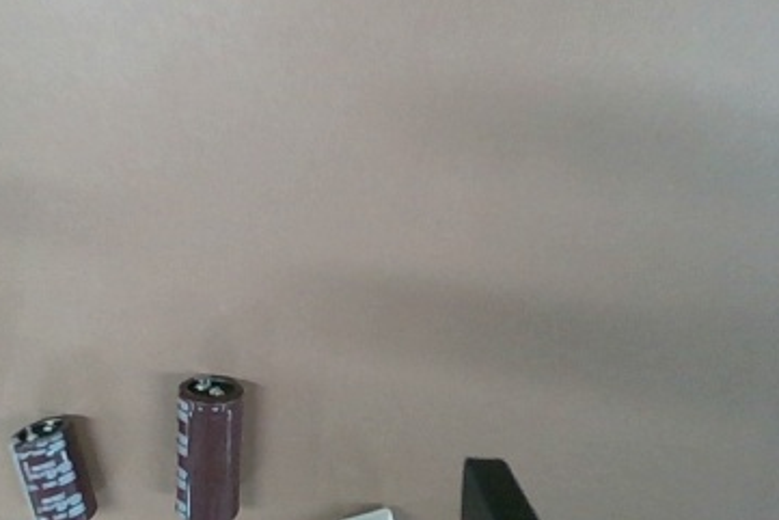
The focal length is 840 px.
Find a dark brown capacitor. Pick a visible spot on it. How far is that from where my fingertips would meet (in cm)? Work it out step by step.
Where the fingertips would meet: at (215, 502), depth ~ 16.4 cm
Dark brown capacitor: at (210, 398), depth ~ 37.3 cm
Ahead = object depth - fingertip depth = 37.3 - 16.4 = 20.9 cm
Right of the fingertips ~ -1.5 cm
Down from the fingertips ~ 3.2 cm
Total distance = sqrt(ahead**2 + right**2 + down**2) = sqrt(20.9**2 + (-1.5)**2 + 3.2**2) = 21.2 cm
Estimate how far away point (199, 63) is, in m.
0.368
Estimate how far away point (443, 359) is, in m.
0.378
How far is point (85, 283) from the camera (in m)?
0.391
